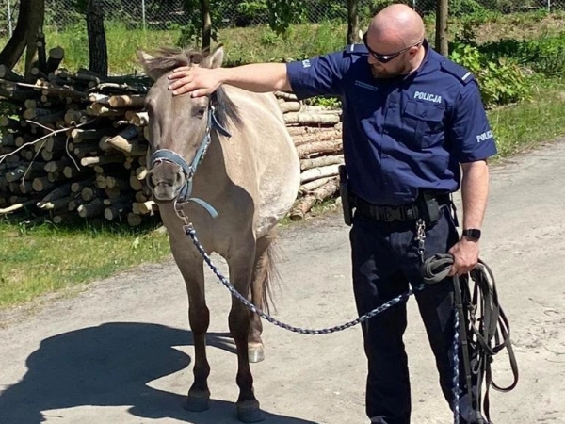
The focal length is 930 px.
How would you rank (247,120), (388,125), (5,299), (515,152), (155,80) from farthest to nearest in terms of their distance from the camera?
(515,152) > (5,299) > (247,120) > (155,80) > (388,125)

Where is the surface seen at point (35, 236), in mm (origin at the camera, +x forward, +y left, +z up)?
(9555, 2529, -246)

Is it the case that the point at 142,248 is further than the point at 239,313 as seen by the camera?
Yes

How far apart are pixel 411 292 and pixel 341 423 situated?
116cm

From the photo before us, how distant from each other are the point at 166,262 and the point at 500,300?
312 centimetres

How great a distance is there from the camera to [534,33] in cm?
2339

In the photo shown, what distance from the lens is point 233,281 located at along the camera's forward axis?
5.41m

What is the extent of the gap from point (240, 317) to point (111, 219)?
14.2ft

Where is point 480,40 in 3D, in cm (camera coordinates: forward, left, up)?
(2288, -488, 424)

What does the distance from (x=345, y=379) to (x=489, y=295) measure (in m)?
1.62

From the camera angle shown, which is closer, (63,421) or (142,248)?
(63,421)

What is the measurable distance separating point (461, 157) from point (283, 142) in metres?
2.53

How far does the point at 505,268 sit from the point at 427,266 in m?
3.79

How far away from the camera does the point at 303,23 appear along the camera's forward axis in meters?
23.9

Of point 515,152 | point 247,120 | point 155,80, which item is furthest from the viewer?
point 515,152

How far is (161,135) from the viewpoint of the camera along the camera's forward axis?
14.9 ft

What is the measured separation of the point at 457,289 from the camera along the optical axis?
4213 mm

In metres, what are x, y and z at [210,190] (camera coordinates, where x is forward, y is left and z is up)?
(5.10, 0.39, 0.12)

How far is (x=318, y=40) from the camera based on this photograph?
2304 centimetres

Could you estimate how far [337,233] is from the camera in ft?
30.5

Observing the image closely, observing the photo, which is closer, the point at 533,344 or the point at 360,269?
the point at 360,269

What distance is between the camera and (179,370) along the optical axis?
6052mm

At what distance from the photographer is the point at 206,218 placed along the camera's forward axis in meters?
5.19
